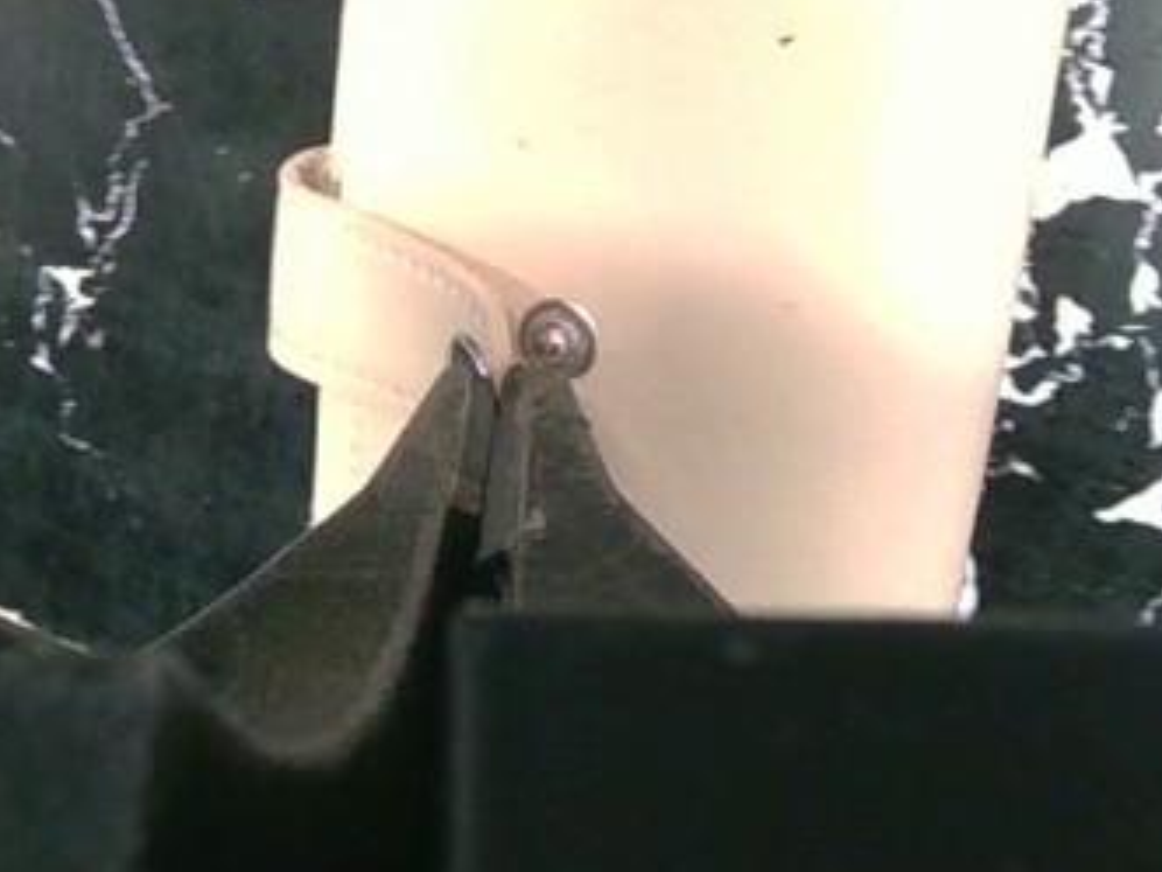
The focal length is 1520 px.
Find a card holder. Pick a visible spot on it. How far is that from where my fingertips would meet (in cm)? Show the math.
Where the fingertips would meet: pixel (496, 406), depth ≈ 14.9 cm
Card holder: pixel (701, 36), depth ≈ 15.5 cm
Forward = object depth - fingertip depth = 15.5 - 14.9 = 0.6 cm
Right of the fingertips ≈ 2.1 cm
Down from the fingertips ≈ -3.7 cm
Distance = √(forward² + right² + down²) = √(0.6² + 2.1² + (-3.7)²) = 4.3 cm
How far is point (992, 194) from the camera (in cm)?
15.2
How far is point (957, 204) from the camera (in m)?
0.152
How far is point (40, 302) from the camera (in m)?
0.205
